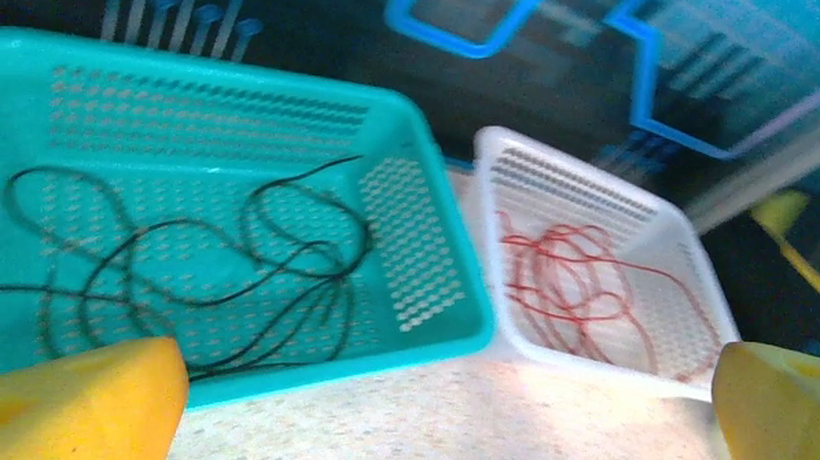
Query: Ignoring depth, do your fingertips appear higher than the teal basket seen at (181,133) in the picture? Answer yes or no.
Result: No.
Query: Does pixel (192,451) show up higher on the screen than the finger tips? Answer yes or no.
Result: No.
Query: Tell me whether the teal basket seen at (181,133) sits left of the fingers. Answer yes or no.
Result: Yes.
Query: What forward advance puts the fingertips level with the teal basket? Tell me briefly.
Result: Roughly 34.7 cm.
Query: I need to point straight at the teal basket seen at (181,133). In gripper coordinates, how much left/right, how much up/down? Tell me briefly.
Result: Go 22.7 cm to the left and 10.3 cm down.
